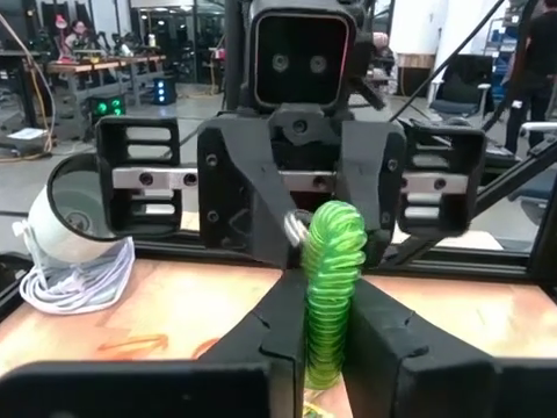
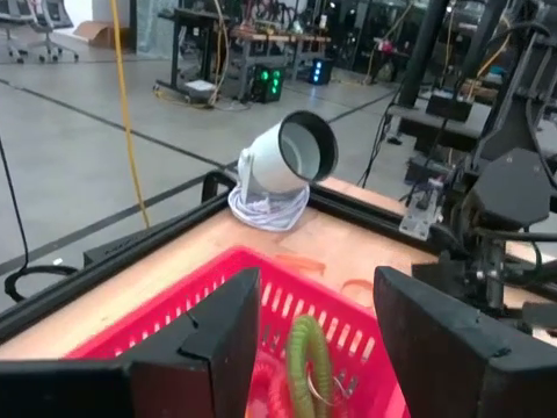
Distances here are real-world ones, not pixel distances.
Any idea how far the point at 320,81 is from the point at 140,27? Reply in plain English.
Estimated: 285.2 cm.
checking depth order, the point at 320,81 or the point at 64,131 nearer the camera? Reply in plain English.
It looks like the point at 64,131 is nearer.
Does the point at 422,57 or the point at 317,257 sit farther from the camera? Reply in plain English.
It's the point at 422,57.
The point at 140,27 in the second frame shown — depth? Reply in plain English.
Depth: 570.9 cm.
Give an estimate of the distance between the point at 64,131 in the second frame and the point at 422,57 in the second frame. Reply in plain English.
It's about 297.7 cm.
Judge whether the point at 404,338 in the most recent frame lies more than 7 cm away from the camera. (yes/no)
yes
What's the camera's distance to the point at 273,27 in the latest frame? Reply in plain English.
It's roughly 524.7 cm from the lens.
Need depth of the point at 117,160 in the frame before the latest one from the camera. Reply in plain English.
Its depth is about 17.4 cm.
